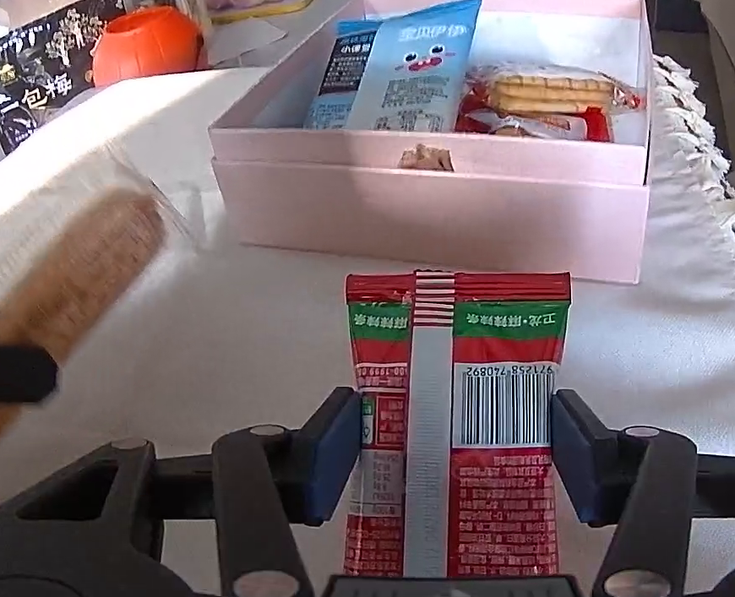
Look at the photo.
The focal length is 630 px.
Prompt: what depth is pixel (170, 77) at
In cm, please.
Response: 54.0 cm.

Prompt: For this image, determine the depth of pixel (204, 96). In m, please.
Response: 0.490 m.

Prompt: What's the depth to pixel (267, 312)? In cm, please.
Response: 28.7 cm.

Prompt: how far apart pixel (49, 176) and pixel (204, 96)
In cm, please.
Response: 14.3 cm.

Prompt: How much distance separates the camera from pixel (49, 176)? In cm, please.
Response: 44.1 cm.

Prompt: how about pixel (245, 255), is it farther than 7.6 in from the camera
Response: Yes.

